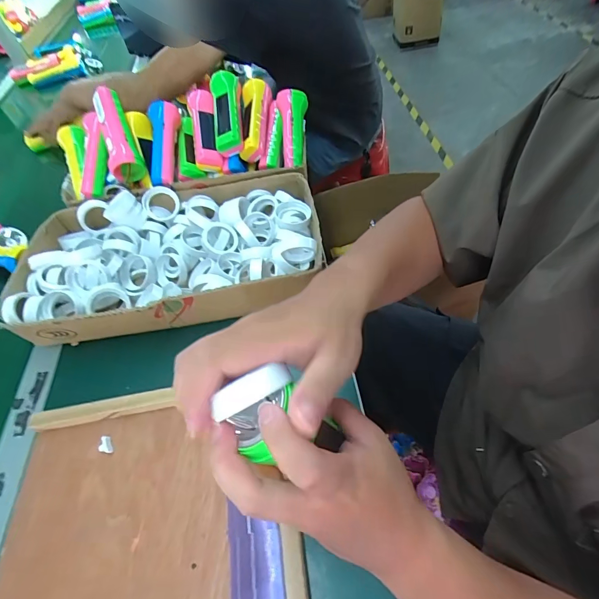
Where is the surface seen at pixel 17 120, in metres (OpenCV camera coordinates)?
(-0.934, -0.600, 1.266)

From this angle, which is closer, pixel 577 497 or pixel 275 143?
pixel 577 497

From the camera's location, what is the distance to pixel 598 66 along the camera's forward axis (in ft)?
0.788

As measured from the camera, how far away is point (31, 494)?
16.41 inches

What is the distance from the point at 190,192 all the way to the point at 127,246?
130 mm

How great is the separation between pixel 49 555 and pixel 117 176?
1.653ft

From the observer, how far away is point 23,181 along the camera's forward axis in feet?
4.112

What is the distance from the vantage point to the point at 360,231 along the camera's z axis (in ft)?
4.082

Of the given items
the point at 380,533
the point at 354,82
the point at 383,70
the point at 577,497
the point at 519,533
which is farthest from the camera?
the point at 383,70

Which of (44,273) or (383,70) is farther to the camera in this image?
(383,70)

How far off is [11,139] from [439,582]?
5.321ft

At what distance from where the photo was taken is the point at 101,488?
0.415m

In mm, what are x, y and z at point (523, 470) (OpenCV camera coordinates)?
(234, 178, 374)

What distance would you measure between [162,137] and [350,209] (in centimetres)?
65.7

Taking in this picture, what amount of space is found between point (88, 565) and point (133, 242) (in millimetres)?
402

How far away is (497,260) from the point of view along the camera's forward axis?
31.3 cm

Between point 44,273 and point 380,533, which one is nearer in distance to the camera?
point 380,533

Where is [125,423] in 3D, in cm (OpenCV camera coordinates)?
(-20.5, 14.6, 45.0)

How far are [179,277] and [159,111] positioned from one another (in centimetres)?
29.9

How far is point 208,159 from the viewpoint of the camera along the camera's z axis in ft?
1.965

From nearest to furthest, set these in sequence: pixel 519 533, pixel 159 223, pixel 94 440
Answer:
1. pixel 519 533
2. pixel 94 440
3. pixel 159 223

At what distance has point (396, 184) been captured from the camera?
3.513 ft

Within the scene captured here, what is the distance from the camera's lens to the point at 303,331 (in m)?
0.218
